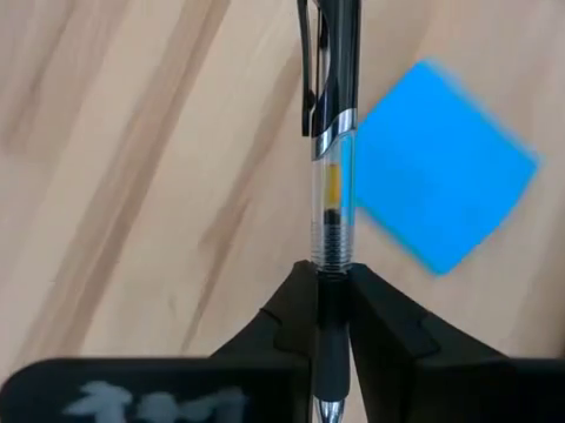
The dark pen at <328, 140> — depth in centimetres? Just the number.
9.3

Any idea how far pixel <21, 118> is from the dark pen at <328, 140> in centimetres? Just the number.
17.7

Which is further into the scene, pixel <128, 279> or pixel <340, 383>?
pixel <128, 279>

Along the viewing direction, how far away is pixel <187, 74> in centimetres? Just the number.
19.2

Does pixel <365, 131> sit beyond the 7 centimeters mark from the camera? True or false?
True.

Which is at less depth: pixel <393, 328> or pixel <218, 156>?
pixel <393, 328>

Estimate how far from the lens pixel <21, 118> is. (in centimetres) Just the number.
19.4

